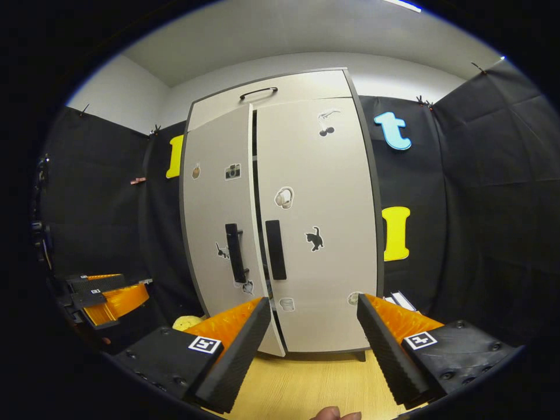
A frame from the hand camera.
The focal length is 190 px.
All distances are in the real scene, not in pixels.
The segment joining pixel <440, 195> and pixel <321, 285> has a length of 94.1 centimeters.
As the crow flies, pixel <339, 133> to pixel <233, 278> is 45.0 centimeters.
From the lens, pixel <440, 195> is about 76.5 centimeters away.
The estimated distance from pixel <176, 143> to pixel <451, 298> is 193.1 centimeters.
The scene depth at pixel <451, 298> is 61.6 centimeters.
